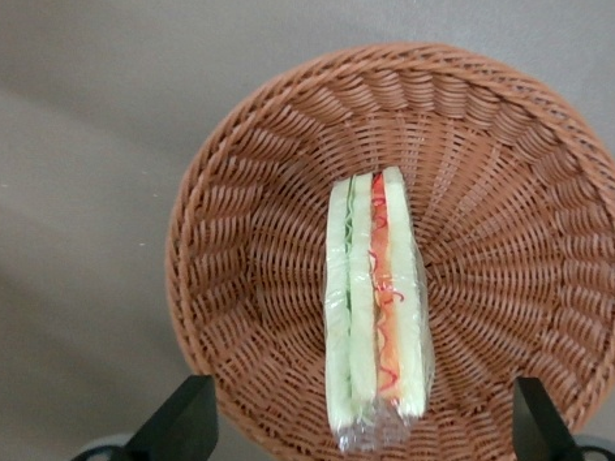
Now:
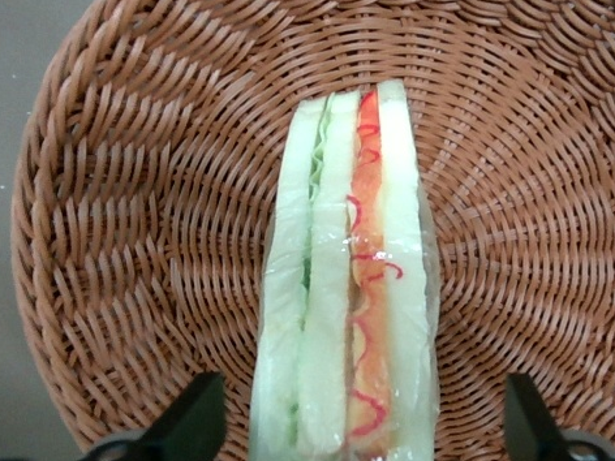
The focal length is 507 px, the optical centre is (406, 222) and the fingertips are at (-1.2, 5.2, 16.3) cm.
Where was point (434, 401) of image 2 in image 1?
[425, 371]
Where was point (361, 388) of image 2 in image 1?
[383, 365]
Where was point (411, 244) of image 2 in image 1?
[407, 280]
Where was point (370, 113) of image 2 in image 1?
[379, 191]
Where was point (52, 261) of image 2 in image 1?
[191, 297]
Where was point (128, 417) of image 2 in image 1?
[242, 388]
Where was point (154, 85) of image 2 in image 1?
[241, 180]
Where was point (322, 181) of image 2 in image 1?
[353, 241]
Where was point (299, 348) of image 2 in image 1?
[348, 345]
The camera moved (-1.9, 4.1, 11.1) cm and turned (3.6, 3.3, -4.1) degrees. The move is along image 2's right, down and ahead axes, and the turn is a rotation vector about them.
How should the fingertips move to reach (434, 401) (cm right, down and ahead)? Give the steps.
Same point in image 1: (425, 371)
Lens distortion: small
With the camera's turn undone = (425, 371) rotated by (-3.6, -3.3, 4.1) degrees = (384, 406)
Parallax in x = 384 - 434 = -50 px
Pixels from centre = 384 - 406 = -22 px
Depth = (focal length × move right - pixels from centre × move ahead) / parallax = (507 × (-1.9) - (-22) × 11.1) / (-50) = (-963.3 - (-244.2)) / (-50) = -719.1 / (-50) = 14.4 cm
Right of the camera = (x - centre x) × depth / focal length = (434 - 406) × 14.4 / 507 = 0.8 cm
Down from the camera = (y - centre y) × depth / focal length = (401 - 222) × 14.4 / 507 = 5.1 cm
From the fingertips = (right, down, depth) - fingertips = (0.8, 5.1, 14.4) - (-1.2, 5.2, 16.3) = (2.0, -0.1, -1.9) cm
Would the fingertips close on that exact spot? maybe
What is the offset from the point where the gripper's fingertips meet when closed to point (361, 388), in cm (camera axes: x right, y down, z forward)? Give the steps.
Same point in image 1: (383, 365)
Lens distortion: small, but the parallax is too slight for a reliable depth
Depth by eye ≈ 13.7 cm
Right of the camera = (x - centre x) × depth / focal length = (361 - 406) × 13.7 / 507 = -1.2 cm
Down from the camera = (y - centre y) × depth / focal length = (388 - 222) × 13.7 / 507 = 4.5 cm
From the fingertips = (right, down, depth) - fingertips = (-1.2, 4.5, 13.7) - (-1.2, 5.2, 16.3) = (0.0, -0.7, -2.6) cm
Would the fingertips close on that exact spot? maybe
